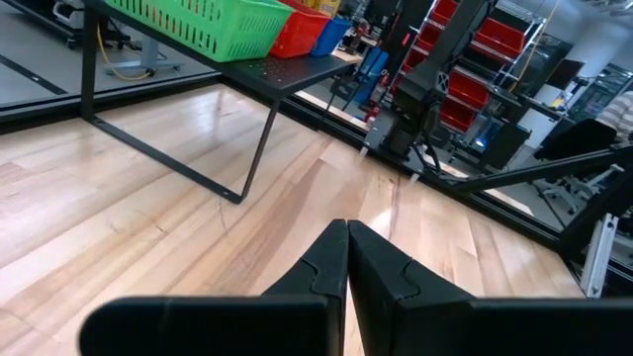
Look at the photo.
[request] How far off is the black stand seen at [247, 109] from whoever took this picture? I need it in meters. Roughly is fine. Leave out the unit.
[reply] 0.57
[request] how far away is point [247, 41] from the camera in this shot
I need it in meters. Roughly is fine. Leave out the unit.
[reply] 0.28
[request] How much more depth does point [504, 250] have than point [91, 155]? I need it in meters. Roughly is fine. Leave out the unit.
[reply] 0.19
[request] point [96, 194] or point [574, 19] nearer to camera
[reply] point [96, 194]
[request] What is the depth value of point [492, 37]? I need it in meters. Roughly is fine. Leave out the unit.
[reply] 3.57
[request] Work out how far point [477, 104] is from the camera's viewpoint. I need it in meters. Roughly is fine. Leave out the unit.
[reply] 3.73
